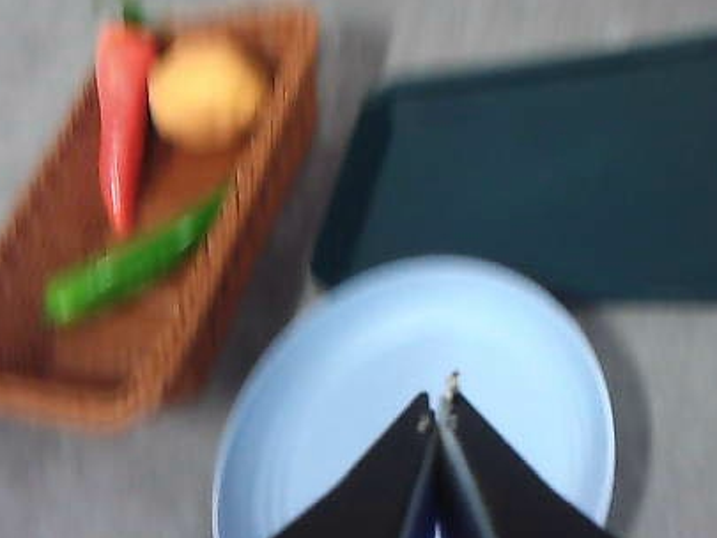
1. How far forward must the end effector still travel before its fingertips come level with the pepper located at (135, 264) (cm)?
34.4 centimeters.
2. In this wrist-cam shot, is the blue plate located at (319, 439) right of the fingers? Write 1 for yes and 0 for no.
0
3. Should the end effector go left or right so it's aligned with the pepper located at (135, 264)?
Left.
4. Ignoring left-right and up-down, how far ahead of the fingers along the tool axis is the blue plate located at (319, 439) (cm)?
24.1 centimeters.
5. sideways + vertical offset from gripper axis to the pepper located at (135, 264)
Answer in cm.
18.6 centimeters to the left; 10.9 centimeters down.
